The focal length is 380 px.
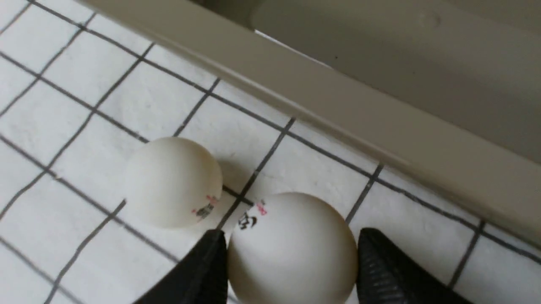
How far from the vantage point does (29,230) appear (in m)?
0.19

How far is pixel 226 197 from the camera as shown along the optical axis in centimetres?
18.4

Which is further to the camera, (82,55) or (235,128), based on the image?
(82,55)

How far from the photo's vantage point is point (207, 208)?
0.528ft

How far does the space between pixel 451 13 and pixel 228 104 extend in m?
0.13

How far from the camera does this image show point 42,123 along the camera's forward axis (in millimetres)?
215

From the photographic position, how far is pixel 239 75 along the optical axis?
98 millimetres

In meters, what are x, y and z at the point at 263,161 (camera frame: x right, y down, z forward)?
(-0.007, 0.001, 0.189)

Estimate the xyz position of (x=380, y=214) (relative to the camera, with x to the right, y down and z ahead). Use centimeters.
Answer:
(4.6, 2.5, 17.4)

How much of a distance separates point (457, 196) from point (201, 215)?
0.11m

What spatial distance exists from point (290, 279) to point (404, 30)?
0.505 feet

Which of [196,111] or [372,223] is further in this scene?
[196,111]

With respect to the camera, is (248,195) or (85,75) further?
(85,75)

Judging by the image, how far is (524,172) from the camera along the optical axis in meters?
0.08

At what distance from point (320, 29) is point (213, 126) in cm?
7.8

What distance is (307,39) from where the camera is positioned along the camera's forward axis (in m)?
0.21

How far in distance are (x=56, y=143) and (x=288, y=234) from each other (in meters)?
0.16

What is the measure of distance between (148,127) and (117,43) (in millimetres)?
64

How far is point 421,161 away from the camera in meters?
0.09

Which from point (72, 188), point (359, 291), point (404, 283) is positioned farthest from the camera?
point (72, 188)

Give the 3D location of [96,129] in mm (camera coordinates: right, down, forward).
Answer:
(-99, -16, 209)

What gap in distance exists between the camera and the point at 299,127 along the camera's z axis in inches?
7.60

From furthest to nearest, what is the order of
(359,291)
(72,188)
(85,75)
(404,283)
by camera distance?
(85,75), (72,188), (359,291), (404,283)
